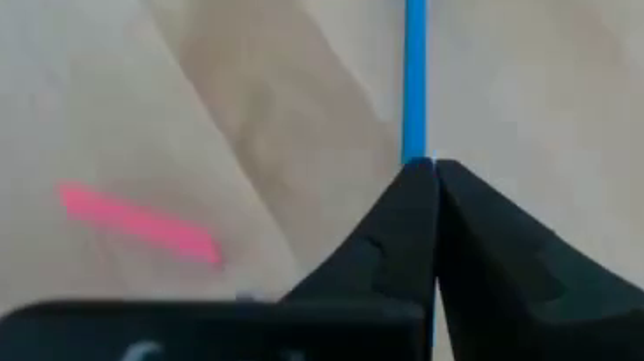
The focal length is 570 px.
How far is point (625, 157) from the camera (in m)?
0.20
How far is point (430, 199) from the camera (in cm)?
8.9
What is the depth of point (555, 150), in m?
0.20
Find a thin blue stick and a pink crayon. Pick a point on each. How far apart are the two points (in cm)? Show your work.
Thin blue stick: at (414, 129), depth ≈ 19.7 cm
Pink crayon: at (92, 206), depth ≈ 17.7 cm
Offset in the image plane ≈ 10.5 cm
Depth offset = 19.7 - 17.7 = 2.0 cm
Distance = sqrt(offset in the image plane^2 + depth offset^2) = sqrt(10.5^2 + 2.0^2) = 10.7 cm
